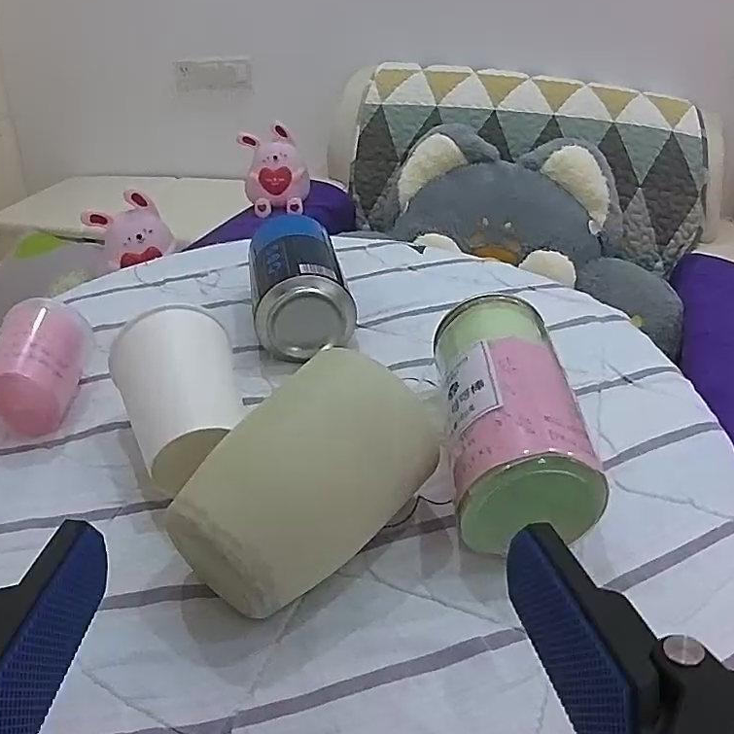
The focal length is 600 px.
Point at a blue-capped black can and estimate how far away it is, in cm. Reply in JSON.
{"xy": [306, 310], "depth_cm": 36.7}
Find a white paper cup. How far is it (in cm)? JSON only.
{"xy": [171, 359], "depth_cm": 29.7}
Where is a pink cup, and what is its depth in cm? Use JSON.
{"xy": [31, 376], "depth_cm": 32.0}
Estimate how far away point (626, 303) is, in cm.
75.0
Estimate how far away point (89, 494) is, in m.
0.299
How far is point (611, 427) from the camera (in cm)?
30.7
